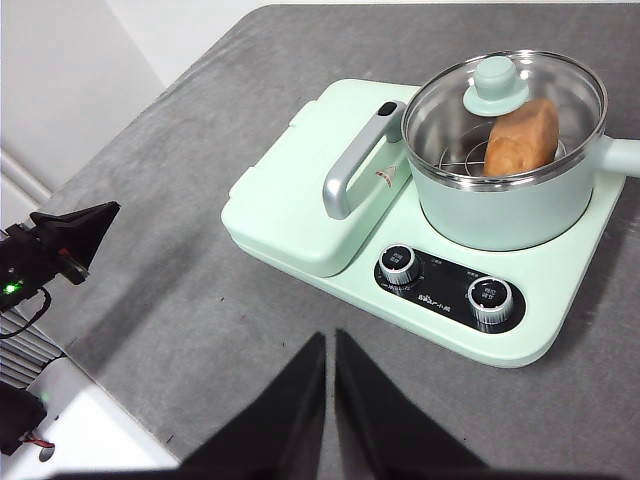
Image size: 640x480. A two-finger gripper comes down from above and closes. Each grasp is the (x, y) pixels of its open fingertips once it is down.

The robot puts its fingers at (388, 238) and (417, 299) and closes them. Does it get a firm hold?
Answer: Yes

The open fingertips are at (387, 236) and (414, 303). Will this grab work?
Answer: Yes

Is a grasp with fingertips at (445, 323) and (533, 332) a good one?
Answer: No

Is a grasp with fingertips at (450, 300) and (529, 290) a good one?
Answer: Yes

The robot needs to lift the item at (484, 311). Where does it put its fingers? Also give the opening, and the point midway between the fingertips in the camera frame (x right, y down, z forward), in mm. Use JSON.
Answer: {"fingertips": [[456, 305], [527, 301]], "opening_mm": 54, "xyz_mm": [132, 52, 365]}

